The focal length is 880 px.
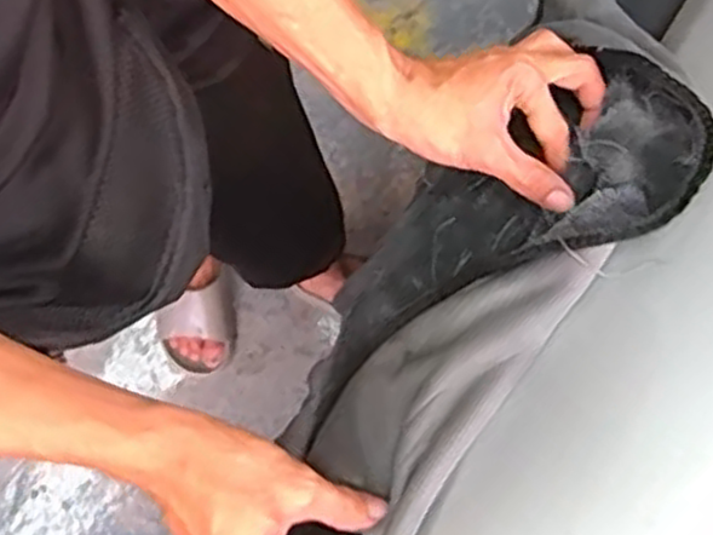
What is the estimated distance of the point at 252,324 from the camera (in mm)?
1429

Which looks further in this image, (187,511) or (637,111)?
(637,111)

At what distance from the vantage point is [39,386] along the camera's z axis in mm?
436

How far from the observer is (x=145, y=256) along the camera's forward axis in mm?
519

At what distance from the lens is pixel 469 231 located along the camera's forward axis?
1.910 feet

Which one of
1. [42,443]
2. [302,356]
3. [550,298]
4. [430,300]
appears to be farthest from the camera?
[302,356]

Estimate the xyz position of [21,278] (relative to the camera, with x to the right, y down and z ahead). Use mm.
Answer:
(-197, 6, 517)

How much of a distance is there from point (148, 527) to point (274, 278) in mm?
597

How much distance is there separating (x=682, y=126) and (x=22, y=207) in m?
0.379

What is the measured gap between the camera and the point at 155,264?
51.6 centimetres

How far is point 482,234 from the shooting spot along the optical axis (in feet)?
1.891

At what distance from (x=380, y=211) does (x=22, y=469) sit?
2.314ft

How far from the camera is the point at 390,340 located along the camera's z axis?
563 millimetres

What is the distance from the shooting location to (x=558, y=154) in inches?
20.97

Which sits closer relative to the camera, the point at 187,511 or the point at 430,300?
the point at 187,511

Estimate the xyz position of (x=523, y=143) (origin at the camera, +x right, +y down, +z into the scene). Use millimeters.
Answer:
(102, -76, 536)

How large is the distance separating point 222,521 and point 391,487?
106 mm

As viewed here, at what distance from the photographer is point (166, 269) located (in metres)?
0.517

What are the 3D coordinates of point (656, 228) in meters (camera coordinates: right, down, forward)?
(0.162, -0.021, 0.475)

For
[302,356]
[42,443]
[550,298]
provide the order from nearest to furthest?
1. [42,443]
2. [550,298]
3. [302,356]

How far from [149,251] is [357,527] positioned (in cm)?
20.1

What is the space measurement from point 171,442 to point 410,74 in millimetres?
243

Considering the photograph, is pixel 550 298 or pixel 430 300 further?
pixel 430 300
